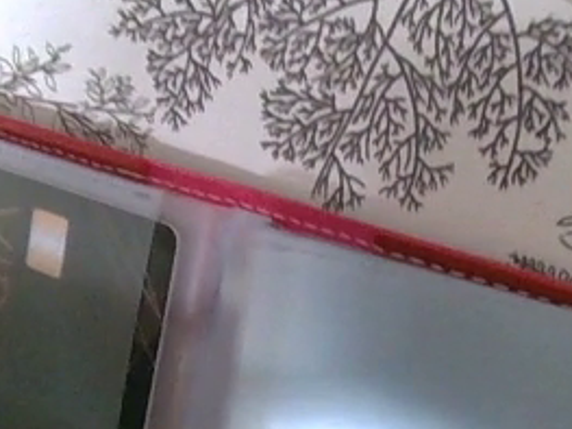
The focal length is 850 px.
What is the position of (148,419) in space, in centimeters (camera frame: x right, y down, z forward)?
(-2.3, 3.4, 14.1)

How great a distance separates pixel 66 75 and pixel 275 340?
0.064 metres

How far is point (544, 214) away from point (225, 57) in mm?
56

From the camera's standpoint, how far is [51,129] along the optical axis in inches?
6.23

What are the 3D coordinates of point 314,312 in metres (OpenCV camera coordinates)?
(0.004, 0.015, 0.128)

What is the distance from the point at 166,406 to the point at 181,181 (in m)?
0.037

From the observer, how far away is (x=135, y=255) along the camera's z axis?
0.139 meters

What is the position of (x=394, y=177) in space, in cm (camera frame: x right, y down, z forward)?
(1.6, -0.5, 12.6)

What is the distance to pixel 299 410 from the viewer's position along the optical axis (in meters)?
0.130

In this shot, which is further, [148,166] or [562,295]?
[148,166]

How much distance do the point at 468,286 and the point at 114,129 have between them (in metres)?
0.070

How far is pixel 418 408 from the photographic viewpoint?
121mm

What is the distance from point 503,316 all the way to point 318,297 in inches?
1.07

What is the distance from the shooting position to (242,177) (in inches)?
5.46

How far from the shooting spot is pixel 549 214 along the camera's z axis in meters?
0.116

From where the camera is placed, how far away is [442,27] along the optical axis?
12.1 cm

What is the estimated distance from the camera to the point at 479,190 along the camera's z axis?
0.394ft

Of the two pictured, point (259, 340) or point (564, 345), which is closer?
point (564, 345)

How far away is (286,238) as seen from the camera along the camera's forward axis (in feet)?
0.426
